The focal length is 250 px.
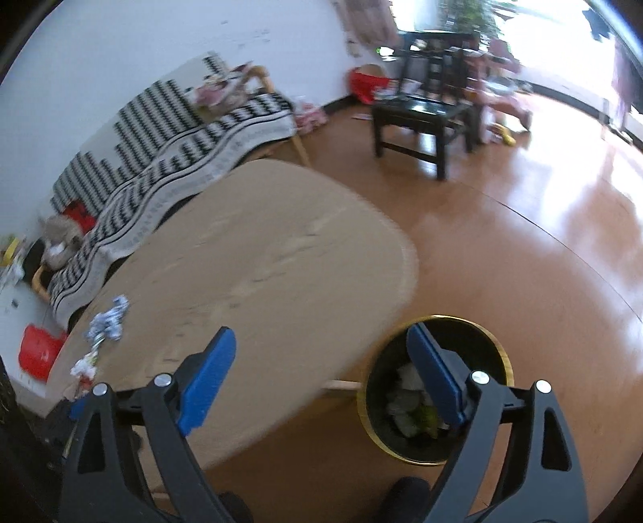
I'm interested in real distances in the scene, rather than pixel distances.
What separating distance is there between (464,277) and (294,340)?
63.1 centimetres

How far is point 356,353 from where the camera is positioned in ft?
0.671

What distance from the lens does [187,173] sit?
0.853 meters

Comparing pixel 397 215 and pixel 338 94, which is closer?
pixel 397 215

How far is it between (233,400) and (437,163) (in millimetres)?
1056

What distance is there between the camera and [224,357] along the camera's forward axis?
0.319ft

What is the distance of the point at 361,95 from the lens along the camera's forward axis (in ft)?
5.724

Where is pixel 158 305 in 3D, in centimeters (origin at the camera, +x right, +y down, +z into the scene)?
(-26.7, 6.9, 33.3)

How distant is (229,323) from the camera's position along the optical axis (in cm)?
26.5

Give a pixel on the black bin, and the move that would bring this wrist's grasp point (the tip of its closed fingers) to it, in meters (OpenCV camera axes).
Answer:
(477, 347), offset (0.271, 0.112, 0.225)

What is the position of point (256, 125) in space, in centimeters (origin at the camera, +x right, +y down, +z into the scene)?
(-28.1, -58.4, 90.5)

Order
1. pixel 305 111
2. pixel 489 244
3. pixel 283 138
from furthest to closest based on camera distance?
pixel 305 111 > pixel 283 138 > pixel 489 244

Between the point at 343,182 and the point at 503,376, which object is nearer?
the point at 503,376

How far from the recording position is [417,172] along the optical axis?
1022mm

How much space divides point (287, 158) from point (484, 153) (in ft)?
3.869

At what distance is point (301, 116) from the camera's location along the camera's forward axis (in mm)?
1569

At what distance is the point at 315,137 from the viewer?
158.8 centimetres

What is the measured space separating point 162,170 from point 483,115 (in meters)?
1.519
